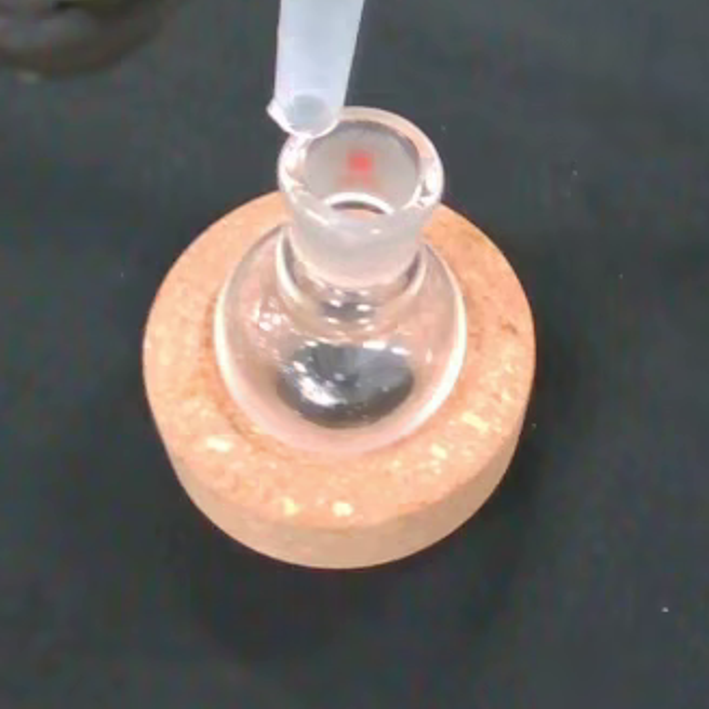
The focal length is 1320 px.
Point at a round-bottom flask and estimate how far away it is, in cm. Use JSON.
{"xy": [342, 314], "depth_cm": 24.7}
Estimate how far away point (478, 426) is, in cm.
26.6
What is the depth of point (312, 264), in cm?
23.5
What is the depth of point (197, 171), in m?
0.318
